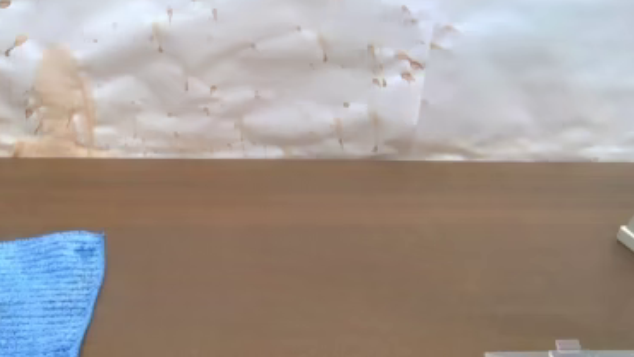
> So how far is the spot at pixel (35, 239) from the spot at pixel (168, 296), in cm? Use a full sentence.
The actual distance between the spot at pixel (35, 239) and the spot at pixel (168, 296) is close to 12.6 cm.
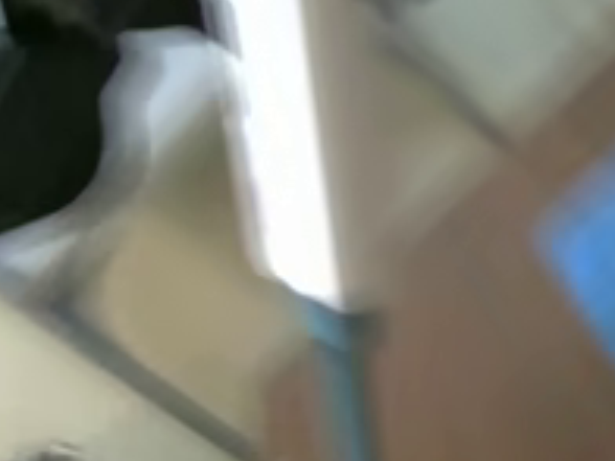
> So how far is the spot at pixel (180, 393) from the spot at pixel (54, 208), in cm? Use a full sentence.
The actual distance between the spot at pixel (180, 393) and the spot at pixel (54, 208) is close to 149.2 cm.
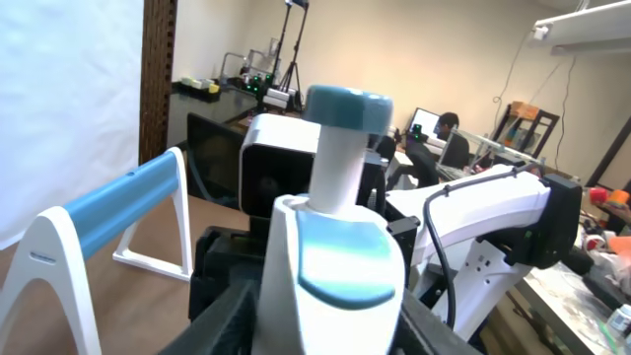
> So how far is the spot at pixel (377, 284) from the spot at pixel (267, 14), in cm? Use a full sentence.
The actual distance between the spot at pixel (377, 284) and the spot at pixel (267, 14) is close to 346.3 cm.
